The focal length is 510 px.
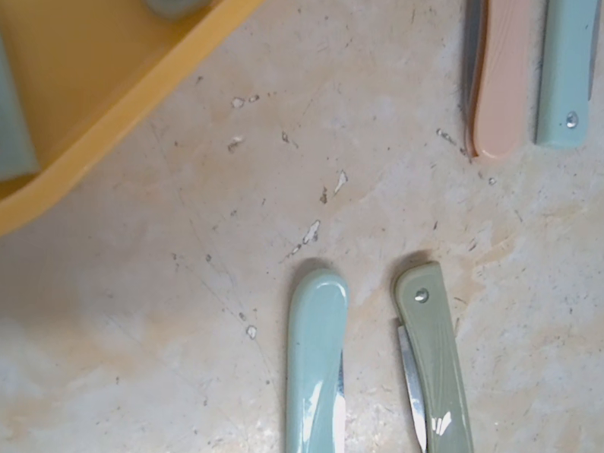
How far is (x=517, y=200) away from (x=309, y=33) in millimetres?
113

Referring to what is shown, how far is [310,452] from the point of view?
19.1 centimetres

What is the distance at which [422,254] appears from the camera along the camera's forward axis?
215 mm

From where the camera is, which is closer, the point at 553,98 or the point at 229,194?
the point at 229,194

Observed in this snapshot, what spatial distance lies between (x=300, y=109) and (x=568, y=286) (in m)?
0.148

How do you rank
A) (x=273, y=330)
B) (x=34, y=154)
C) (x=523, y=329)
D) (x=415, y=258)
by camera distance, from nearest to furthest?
(x=34, y=154) → (x=273, y=330) → (x=415, y=258) → (x=523, y=329)

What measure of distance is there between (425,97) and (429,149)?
0.063 ft

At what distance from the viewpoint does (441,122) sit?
21.5 centimetres

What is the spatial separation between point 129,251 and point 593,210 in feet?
0.680

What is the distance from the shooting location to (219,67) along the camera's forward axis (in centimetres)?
18.3

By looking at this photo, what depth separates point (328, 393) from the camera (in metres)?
0.193

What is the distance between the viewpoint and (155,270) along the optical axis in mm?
176

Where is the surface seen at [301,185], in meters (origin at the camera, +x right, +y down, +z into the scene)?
(-0.001, -0.013, 0.195)

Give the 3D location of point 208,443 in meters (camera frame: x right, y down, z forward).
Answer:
(-0.035, 0.077, 0.185)

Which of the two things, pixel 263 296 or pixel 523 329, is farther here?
pixel 523 329

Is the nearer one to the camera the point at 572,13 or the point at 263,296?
the point at 263,296

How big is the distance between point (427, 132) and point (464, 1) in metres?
0.051

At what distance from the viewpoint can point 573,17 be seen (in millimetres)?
228

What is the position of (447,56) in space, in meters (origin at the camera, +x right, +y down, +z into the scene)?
(0.057, -0.063, 0.215)

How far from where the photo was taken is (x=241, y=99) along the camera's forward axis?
186 millimetres

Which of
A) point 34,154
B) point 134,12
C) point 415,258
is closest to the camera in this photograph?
point 34,154

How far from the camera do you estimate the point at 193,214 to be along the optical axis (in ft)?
0.593

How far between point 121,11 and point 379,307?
0.453 feet
